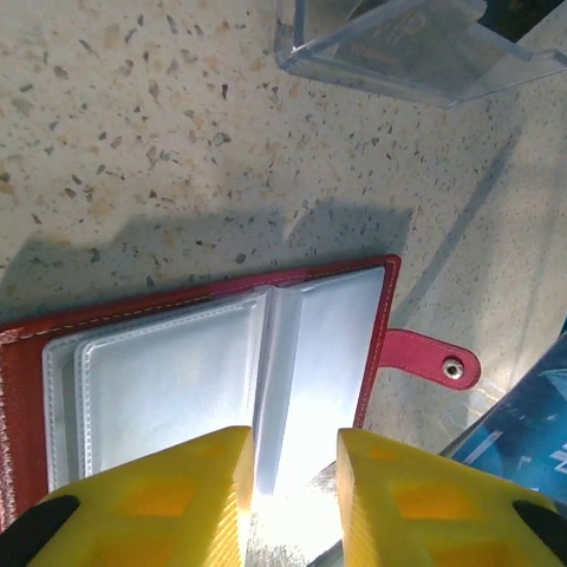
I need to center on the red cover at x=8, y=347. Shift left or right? Left
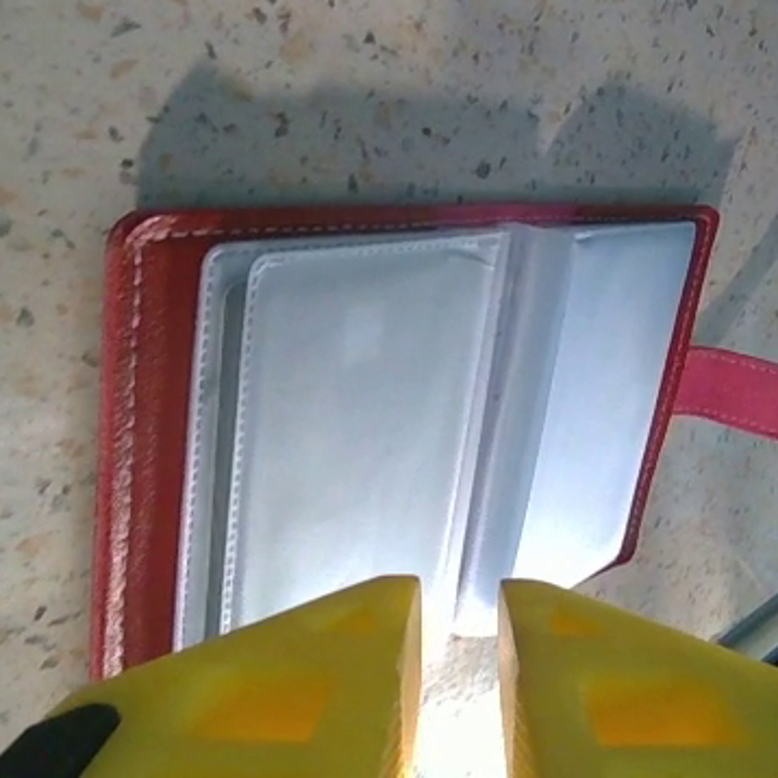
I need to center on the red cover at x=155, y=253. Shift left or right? Left
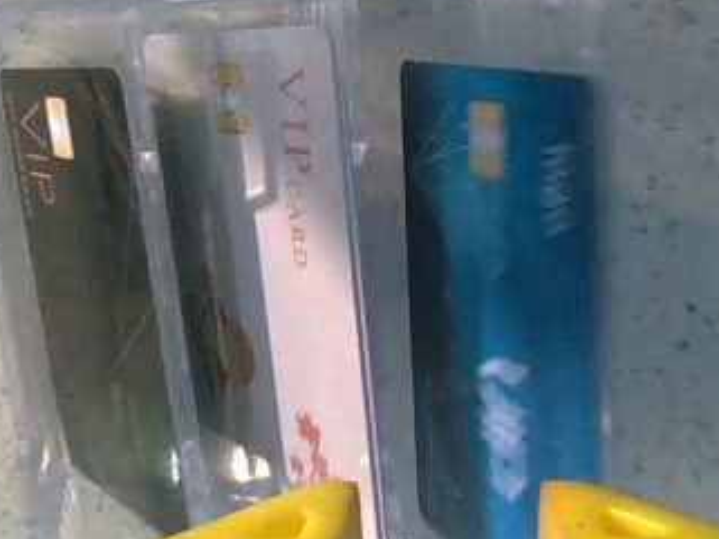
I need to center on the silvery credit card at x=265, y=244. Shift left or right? Left
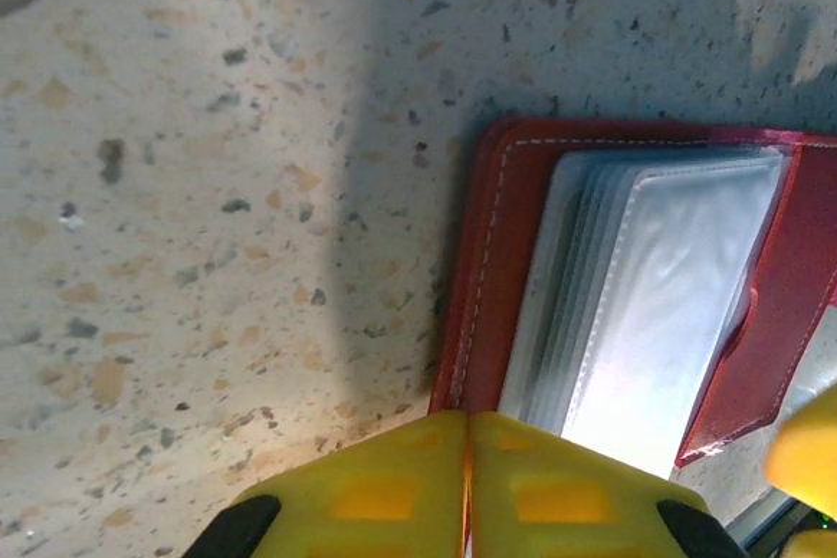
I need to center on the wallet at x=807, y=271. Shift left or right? Right
